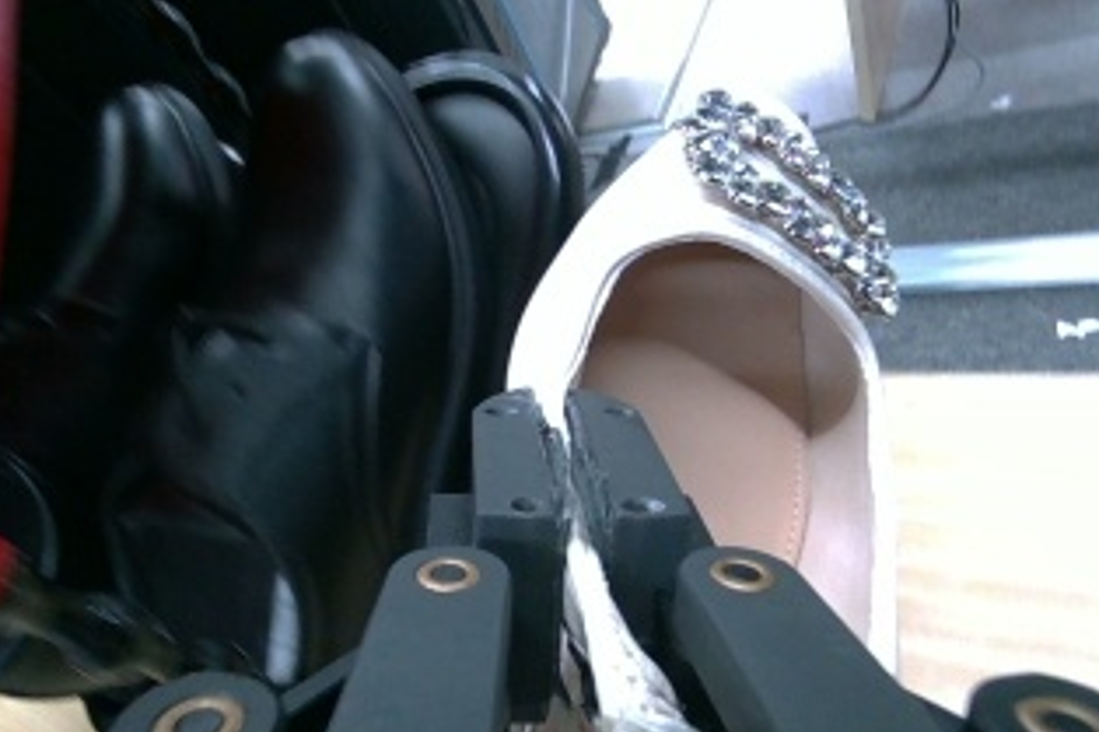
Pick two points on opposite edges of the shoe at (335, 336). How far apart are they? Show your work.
True span ≈ 19.6 cm
Edge pixels: (221, 641), (419, 113)
Span in pixels = √((419 − 221)² + (641 − 113)²) = 564 px
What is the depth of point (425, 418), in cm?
25.9
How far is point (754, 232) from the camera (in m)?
0.164
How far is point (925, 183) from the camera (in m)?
1.277
